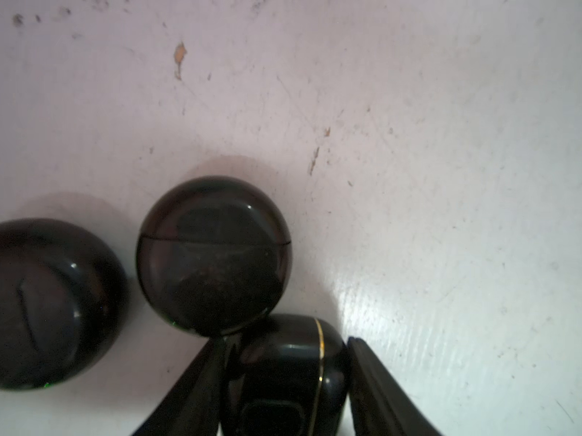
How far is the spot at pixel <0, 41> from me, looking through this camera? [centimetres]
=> 7.1 centimetres
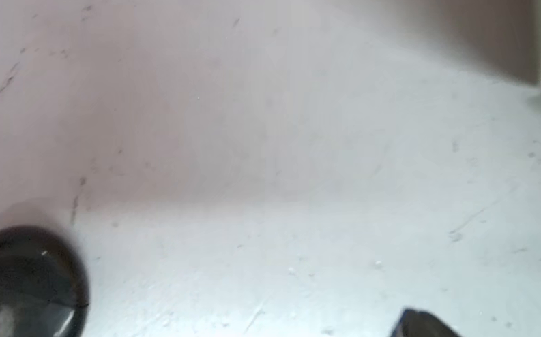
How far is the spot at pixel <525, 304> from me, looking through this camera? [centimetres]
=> 23.7 centimetres
